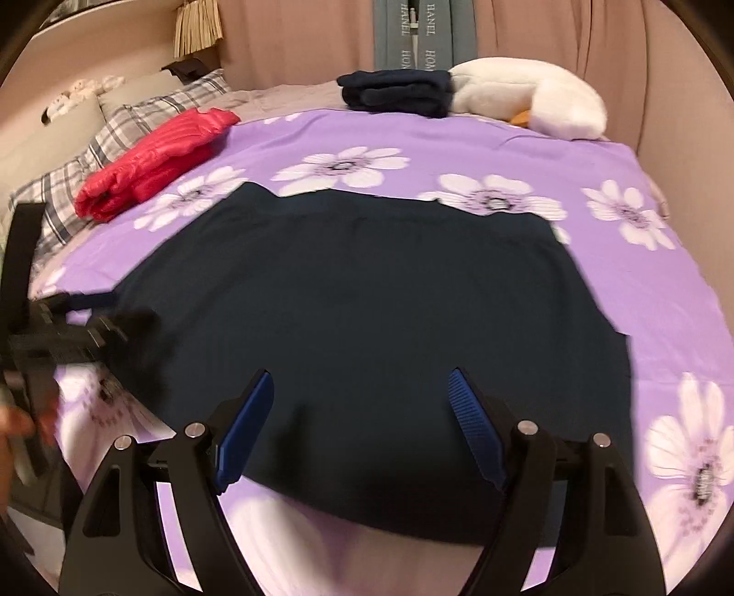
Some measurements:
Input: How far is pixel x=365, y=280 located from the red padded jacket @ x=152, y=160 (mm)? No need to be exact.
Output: About 723 millimetres
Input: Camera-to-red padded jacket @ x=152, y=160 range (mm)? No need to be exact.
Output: About 522 millimetres
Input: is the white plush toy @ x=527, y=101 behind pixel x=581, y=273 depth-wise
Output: Yes
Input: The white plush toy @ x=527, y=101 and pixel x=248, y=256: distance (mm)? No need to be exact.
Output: About 732 millimetres
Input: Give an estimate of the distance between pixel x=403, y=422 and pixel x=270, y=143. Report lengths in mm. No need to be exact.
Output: About 738 millimetres
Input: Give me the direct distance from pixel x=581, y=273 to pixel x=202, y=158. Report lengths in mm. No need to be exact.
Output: About 917 millimetres
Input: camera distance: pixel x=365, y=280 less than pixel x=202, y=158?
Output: Yes
